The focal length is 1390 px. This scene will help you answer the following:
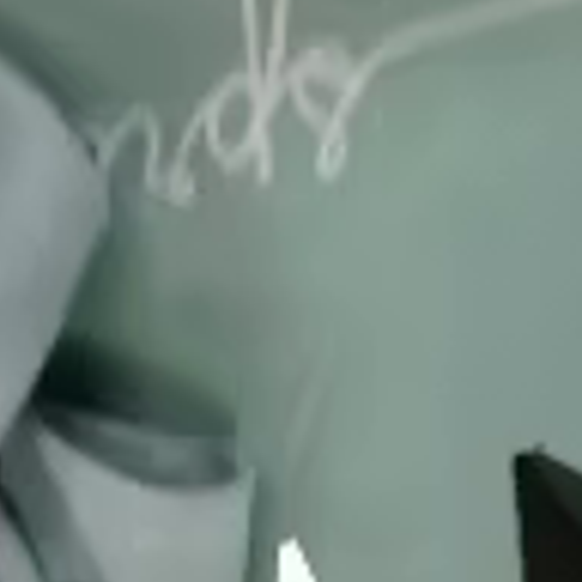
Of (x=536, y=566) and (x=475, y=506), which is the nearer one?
(x=536, y=566)

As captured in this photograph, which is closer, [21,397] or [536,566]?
[536,566]

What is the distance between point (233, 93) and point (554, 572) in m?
0.105

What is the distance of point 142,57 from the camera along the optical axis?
24.8 cm

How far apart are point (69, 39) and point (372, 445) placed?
0.314 feet

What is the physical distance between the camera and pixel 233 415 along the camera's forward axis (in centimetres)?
27.7

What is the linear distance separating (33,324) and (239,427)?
4.6 centimetres

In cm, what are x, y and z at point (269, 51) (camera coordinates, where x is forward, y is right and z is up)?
(23.9, -0.4, 4.2)

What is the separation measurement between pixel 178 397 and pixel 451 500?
5.7 cm

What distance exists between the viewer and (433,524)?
0.272 meters

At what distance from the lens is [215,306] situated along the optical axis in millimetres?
267

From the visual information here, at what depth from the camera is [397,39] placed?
0.231m

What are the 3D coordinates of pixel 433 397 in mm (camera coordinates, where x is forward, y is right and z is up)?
(259, 26, -20)

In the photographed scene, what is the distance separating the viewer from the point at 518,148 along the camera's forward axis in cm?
23.3

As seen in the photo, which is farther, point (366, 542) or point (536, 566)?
point (366, 542)

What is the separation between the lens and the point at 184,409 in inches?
11.05

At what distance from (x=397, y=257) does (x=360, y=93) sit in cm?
3.1

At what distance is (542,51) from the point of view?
0.224m

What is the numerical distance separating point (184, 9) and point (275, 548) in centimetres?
11.4

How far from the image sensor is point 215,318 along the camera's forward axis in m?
0.268

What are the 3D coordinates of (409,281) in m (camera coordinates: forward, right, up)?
(0.251, 0.021, 0.002)
